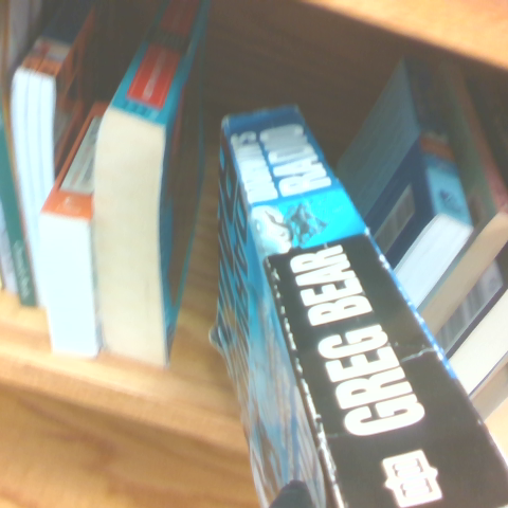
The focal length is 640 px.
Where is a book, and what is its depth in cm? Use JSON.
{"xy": [149, 164], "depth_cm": 26.8}
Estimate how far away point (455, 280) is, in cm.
29.4
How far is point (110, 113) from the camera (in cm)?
25.8
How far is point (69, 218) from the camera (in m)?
0.279
